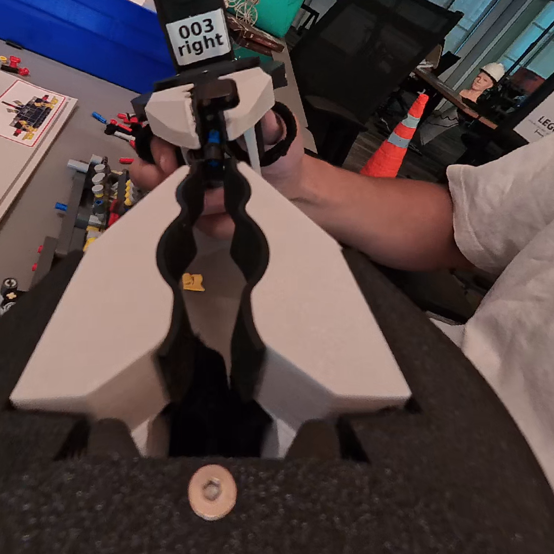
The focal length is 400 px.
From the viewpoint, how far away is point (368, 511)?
55 mm

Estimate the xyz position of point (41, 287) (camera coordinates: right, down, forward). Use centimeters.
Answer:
(-5.1, 0.2, 7.9)

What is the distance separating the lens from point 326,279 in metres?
0.092

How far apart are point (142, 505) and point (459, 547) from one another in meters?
0.037

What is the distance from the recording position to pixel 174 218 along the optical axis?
10.3 cm

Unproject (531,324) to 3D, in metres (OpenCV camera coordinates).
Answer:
(0.188, 0.029, 0.346)

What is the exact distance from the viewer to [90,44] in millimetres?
402

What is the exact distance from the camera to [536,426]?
322 mm

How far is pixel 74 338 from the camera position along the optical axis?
72mm

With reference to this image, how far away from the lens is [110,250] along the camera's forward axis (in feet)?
0.298

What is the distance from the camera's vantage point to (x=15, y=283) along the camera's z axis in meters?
0.188

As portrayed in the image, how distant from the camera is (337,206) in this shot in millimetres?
400

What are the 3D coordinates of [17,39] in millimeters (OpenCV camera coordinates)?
(-298, -273, 380)
